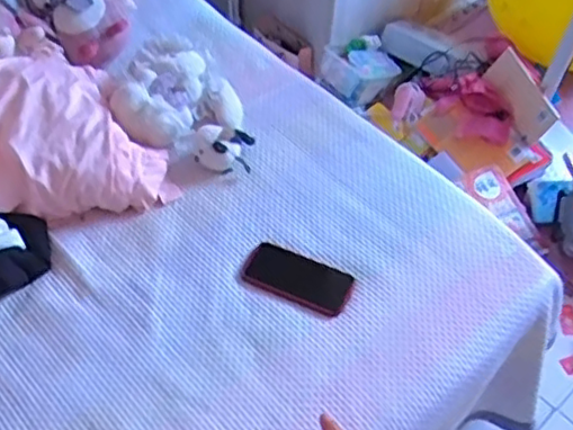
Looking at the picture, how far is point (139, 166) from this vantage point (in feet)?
3.967

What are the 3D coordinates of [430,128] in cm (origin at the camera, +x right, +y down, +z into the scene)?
(41.7, -24.9, 203.4)

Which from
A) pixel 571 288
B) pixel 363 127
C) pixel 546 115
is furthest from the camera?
pixel 546 115

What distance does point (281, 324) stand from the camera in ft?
3.545

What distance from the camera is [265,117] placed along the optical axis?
136.1 cm

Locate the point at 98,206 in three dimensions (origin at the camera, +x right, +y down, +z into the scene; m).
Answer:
(-0.314, -0.014, 1.169)

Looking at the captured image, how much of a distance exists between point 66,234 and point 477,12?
1.951 m

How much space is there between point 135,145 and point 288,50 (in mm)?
1063

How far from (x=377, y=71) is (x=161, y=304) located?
4.073 ft

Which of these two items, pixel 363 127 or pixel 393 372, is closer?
pixel 393 372

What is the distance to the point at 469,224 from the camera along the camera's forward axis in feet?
4.025

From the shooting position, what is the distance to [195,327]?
1073 mm

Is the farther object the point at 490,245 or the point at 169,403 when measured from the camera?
the point at 490,245

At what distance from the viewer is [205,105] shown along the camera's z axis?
52.62 inches

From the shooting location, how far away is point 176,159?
1284mm

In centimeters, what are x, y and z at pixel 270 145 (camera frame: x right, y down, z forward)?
(-3.0, -13.0, 131.5)

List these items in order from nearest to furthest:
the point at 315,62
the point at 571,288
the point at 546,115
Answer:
the point at 571,288 → the point at 546,115 → the point at 315,62

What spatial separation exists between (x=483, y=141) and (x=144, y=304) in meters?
1.233

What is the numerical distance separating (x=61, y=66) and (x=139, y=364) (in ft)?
1.902

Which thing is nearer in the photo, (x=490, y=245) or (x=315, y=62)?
(x=490, y=245)

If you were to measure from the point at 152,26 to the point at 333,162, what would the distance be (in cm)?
52.1

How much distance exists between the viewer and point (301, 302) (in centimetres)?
111.2

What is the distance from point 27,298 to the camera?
110.4 centimetres
